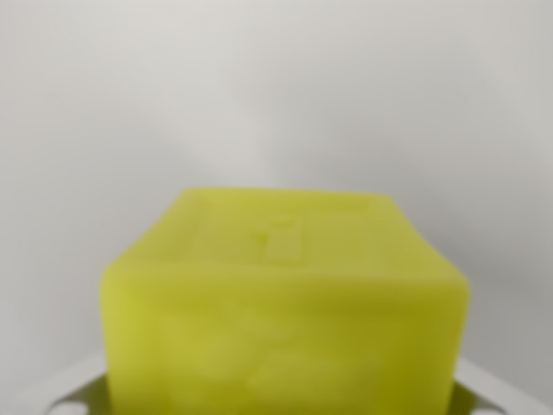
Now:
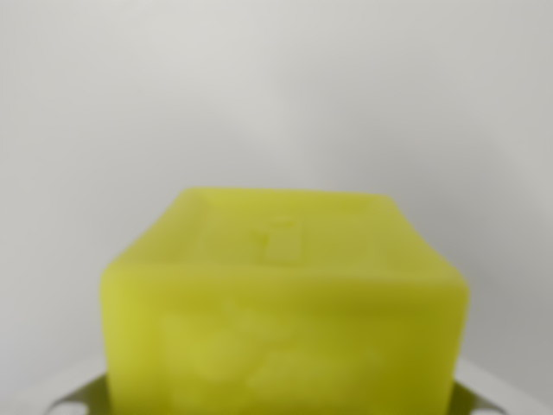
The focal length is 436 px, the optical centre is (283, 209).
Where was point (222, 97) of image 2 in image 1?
[188, 103]
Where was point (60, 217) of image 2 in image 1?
out of view
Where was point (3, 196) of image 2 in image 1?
out of view
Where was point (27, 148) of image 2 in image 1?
out of view
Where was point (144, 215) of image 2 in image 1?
[71, 286]
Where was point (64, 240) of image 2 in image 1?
out of view
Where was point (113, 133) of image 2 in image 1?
[15, 162]
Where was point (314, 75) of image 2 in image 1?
[337, 68]
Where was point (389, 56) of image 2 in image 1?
[458, 37]
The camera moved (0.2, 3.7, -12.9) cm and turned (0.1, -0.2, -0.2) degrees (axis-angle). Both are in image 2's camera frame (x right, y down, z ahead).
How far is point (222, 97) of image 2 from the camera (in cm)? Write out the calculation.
In image 1: (188, 103)
Lens distortion: small
Without the rotation = (188, 103) rotated by (-0.1, 0.2, 0.2) degrees = (190, 104)
Shift in x = 190 - 222 = -32 px
Pixels from centre = 190 - 283 = -93 px
Depth = (focal length · move right - pixels from centre · move ahead) / shift = (436 · 0.2 - (-93) · (-12.9)) / (-32) = (87.2 - 1199.7) / (-32) = -1112.5 / (-32) = 34.8 cm
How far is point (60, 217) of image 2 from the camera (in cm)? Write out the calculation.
In image 1: out of view, so can't triangulate
Estimated depth ≈ 36.7 cm
